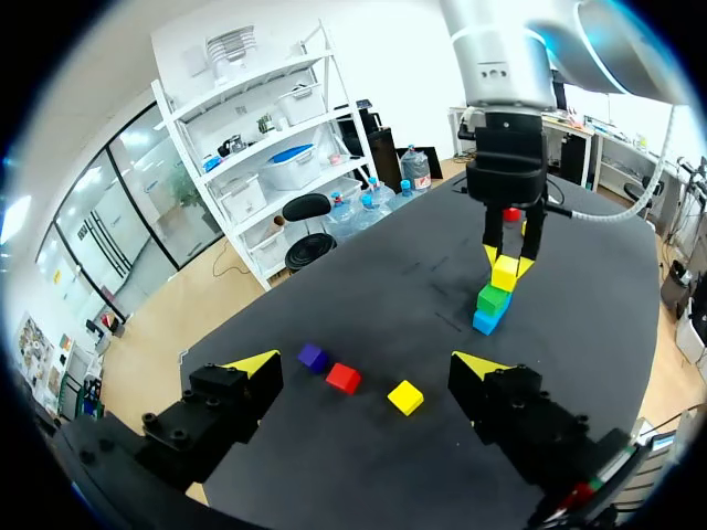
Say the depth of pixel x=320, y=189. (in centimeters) Approx. 177 centimeters
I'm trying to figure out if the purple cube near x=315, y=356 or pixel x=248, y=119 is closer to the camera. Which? The purple cube near x=315, y=356
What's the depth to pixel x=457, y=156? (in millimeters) Approx. 2587 millimeters
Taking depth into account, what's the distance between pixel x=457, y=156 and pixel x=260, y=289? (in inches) Approx. 108 inches
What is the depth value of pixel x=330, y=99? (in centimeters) Approx. 162 centimeters
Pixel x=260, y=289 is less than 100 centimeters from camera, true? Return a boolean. False
